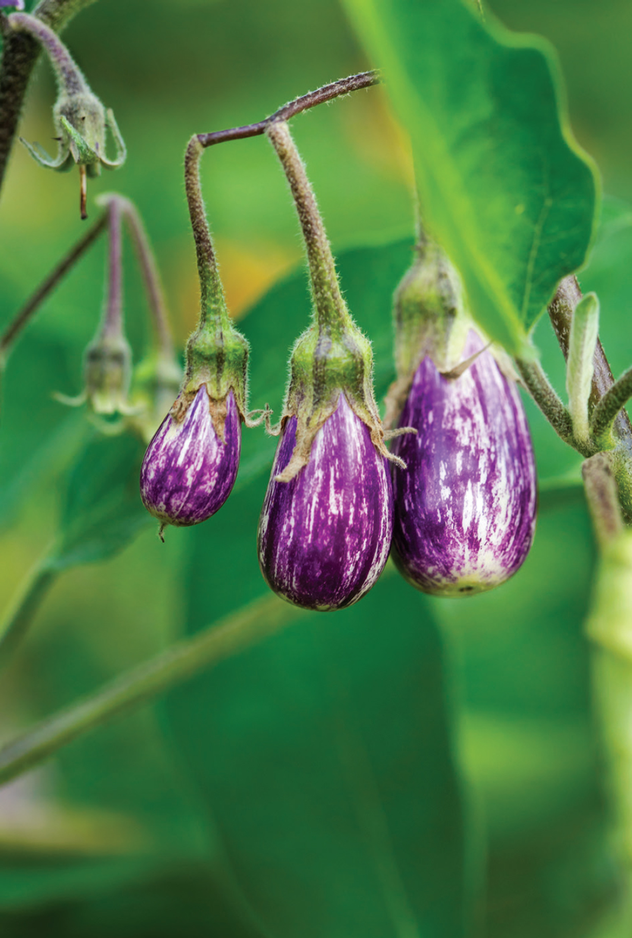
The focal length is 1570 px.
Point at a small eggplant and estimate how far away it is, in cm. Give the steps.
Pixel: (462, 479)
Opposite edges: (459, 594), (472, 329)
Size in the image = sqrt((472 - 459)^2 + (594 - 329)^2) = 265 px
True size: about 6.7 cm
Depth = focal length * true size / size in the image = 1570 * 6.7 / 265 = 39.7 cm
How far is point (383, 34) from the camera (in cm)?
32.0
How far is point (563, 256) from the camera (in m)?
0.373
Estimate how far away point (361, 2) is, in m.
0.316
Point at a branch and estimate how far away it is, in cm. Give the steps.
Pixel: (294, 107)
Opposite edges: (202, 144), (377, 73)
Size in the image = sqrt((377 - 202)^2 + (144 - 73)^2) = 189 px
True size: about 4.7 cm
Depth = focal length * true size / size in the image = 1570 * 4.7 / 189 = 39.0 cm
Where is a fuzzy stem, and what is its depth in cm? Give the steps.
Pixel: (311, 234)
Opposite edges: (280, 121), (338, 333)
Size in the image = sqrt((338 - 280)^2 + (333 - 121)^2) = 220 px
True size: about 5.3 cm
Depth = focal length * true size / size in the image = 1570 * 5.3 / 220 = 37.8 cm
